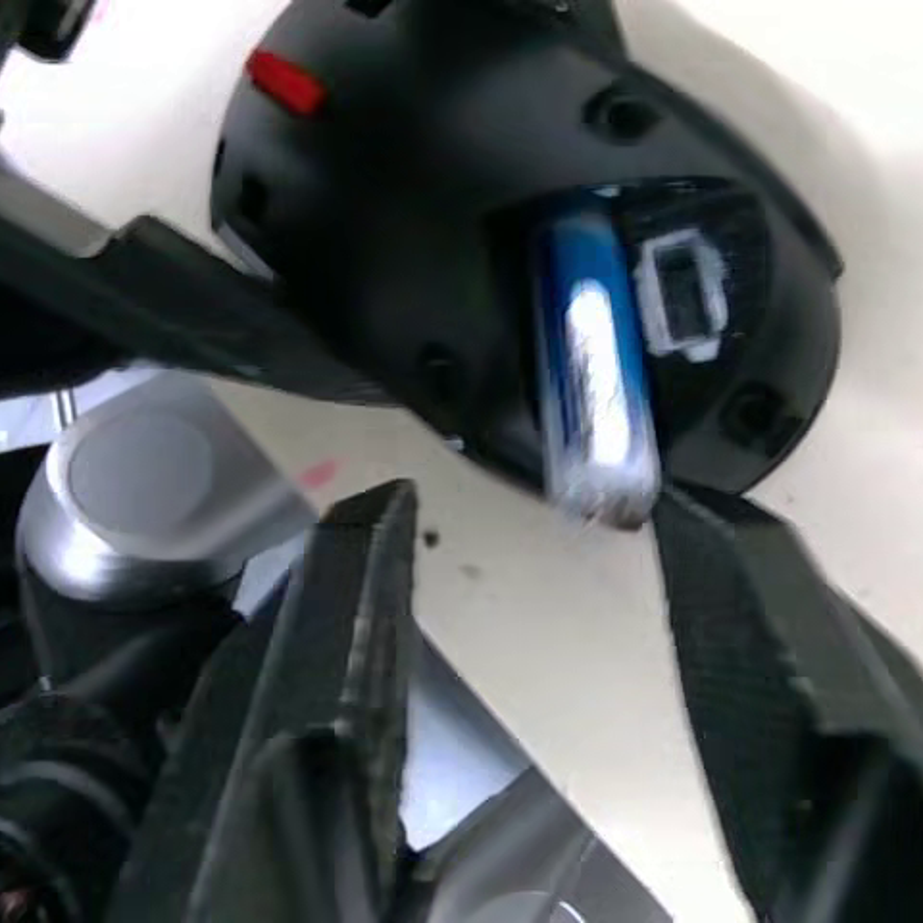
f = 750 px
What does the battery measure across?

0.014 m.

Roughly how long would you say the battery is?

0.043 m.

